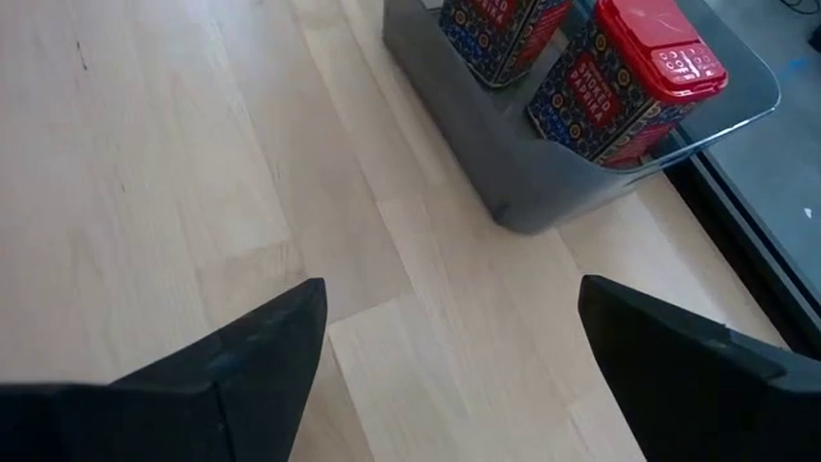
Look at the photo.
L/R of the lid at (680, 71) w.r.t. gripper - right
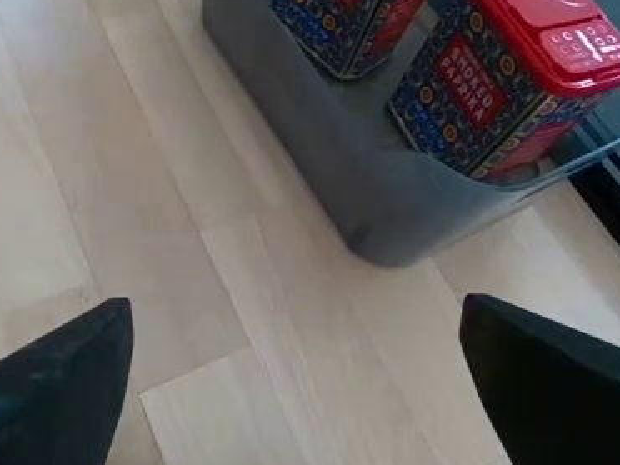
L/R of the lid at (547, 17) w.r.t. gripper - right
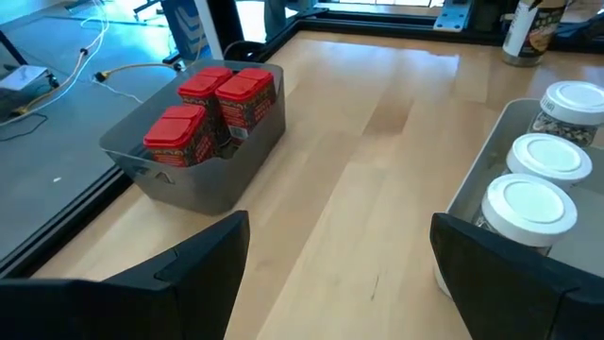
L/R of the pale grey plastic tray at (578, 250) w.r.t. gripper - right
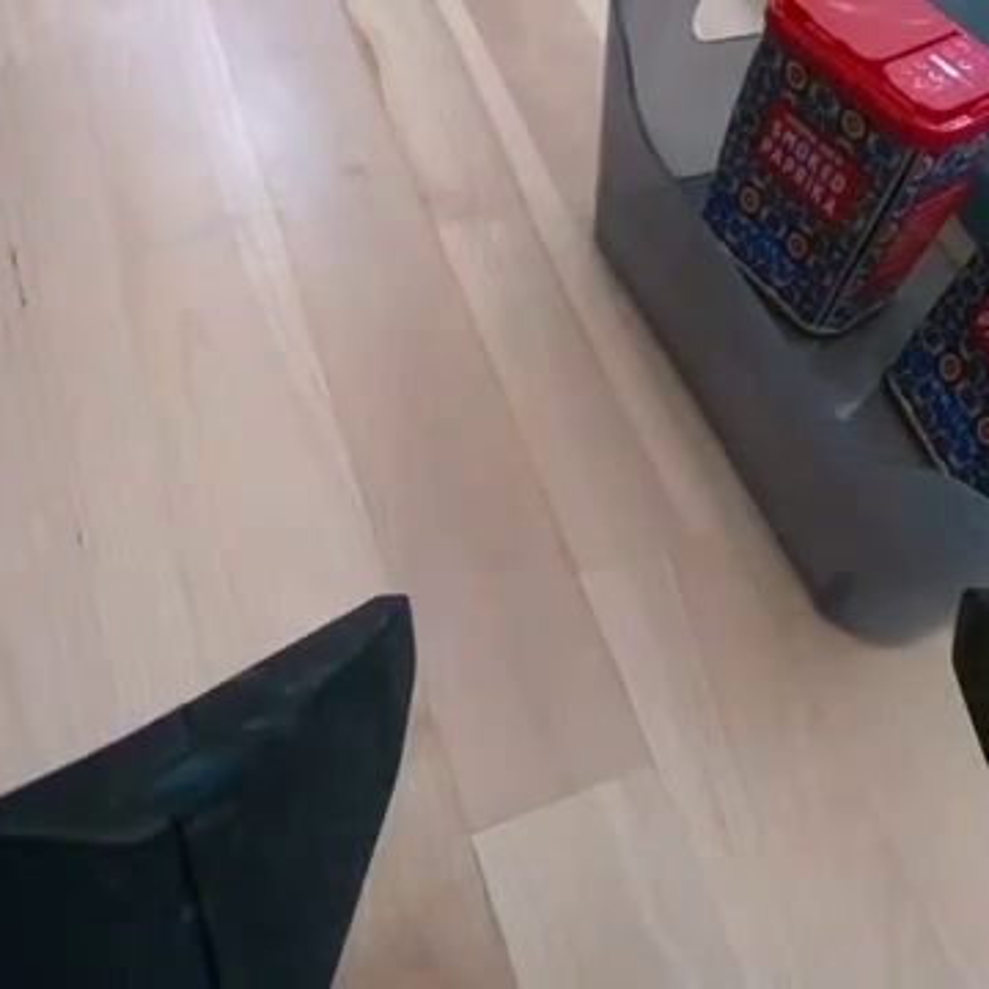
L/R of the grey tray at (896, 537) w.r.t. gripper - right
